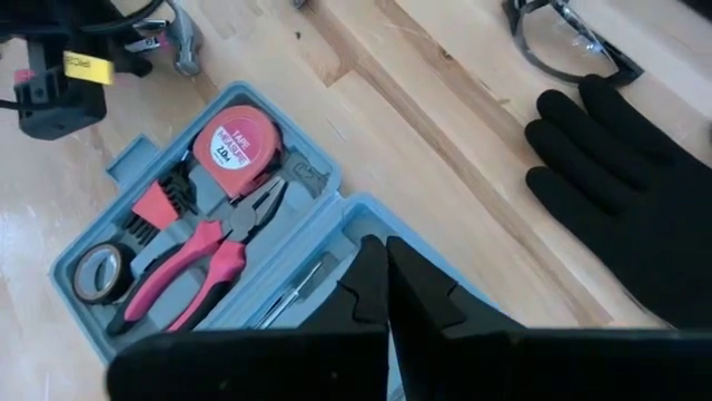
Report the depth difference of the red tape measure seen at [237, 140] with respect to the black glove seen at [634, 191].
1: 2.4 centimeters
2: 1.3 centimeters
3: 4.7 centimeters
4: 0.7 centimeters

3: 4.7 centimeters

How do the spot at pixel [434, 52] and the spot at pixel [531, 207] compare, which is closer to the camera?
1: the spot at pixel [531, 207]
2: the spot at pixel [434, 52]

1: the spot at pixel [531, 207]

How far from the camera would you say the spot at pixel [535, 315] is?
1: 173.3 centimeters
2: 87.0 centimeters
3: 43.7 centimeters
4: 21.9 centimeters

4: 21.9 centimeters

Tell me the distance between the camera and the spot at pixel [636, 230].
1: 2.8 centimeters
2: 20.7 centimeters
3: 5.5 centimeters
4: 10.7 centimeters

2: 20.7 centimeters

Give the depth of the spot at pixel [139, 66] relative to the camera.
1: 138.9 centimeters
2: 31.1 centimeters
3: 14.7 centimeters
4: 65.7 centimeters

2: 31.1 centimeters

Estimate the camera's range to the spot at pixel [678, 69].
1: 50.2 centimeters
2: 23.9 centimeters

2: 23.9 centimeters

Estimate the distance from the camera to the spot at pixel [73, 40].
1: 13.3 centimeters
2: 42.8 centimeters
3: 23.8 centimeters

3: 23.8 centimeters

